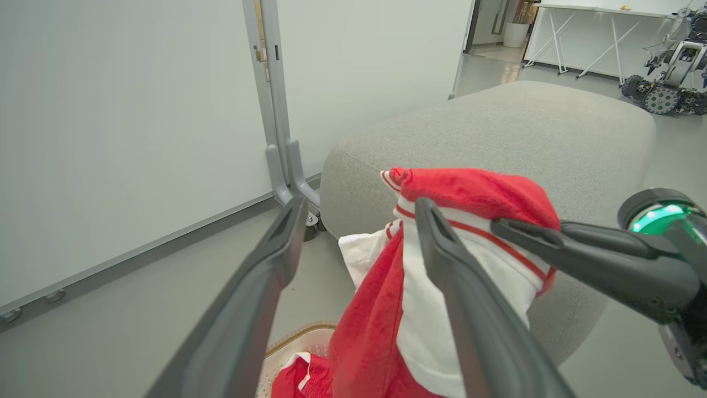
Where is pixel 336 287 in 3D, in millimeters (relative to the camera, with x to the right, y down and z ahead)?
(-45, 240, 671)

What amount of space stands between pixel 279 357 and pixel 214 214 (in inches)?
18.98

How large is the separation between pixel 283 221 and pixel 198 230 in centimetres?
85.9

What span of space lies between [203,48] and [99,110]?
0.781ft

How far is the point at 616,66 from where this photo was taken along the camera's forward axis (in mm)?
2767

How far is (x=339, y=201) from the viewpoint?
0.590m

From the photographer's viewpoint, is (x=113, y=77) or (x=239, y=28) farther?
(x=239, y=28)

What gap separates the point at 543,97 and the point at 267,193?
0.935 m

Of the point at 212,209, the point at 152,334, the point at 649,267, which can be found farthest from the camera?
the point at 212,209

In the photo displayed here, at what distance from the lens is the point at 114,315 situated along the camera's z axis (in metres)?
0.584

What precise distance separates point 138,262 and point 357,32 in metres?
0.907

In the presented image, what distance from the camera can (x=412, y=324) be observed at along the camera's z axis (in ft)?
0.562

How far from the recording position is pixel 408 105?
1159 mm

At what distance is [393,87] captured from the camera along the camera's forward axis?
1.046 m

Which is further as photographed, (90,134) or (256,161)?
(256,161)

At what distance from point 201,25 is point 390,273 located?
66.0 centimetres

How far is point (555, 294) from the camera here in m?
0.334

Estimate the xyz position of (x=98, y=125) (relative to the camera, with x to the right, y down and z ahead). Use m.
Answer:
(-0.501, -0.127, 0.506)

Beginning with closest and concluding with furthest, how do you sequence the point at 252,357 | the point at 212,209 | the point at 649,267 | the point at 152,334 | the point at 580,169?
1. the point at 252,357
2. the point at 649,267
3. the point at 580,169
4. the point at 152,334
5. the point at 212,209

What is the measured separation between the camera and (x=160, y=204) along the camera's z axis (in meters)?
0.650

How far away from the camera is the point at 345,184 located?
562 mm

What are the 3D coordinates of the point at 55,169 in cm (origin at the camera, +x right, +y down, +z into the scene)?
(-57.1, -4.1, 48.5)
